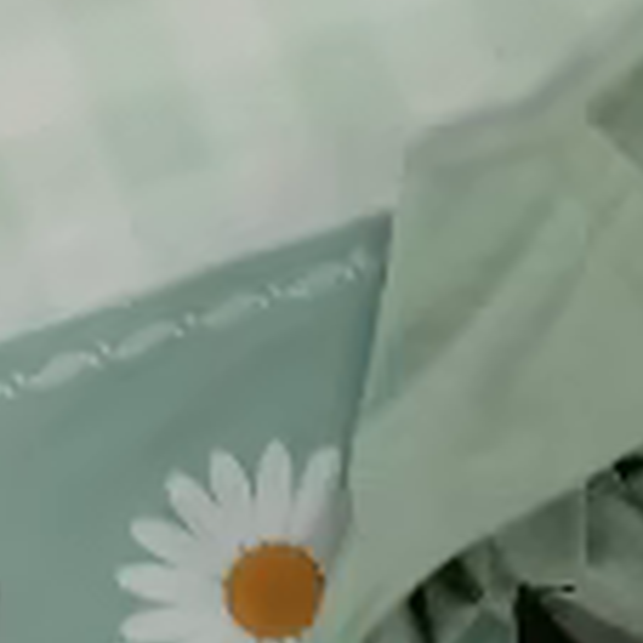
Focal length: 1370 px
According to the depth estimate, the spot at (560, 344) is 21 inches from the camera.
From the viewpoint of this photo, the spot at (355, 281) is 21 inches away.
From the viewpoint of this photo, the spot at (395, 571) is 20 inches away.
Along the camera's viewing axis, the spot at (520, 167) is 22 inches out.
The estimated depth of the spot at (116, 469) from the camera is 20 inches.
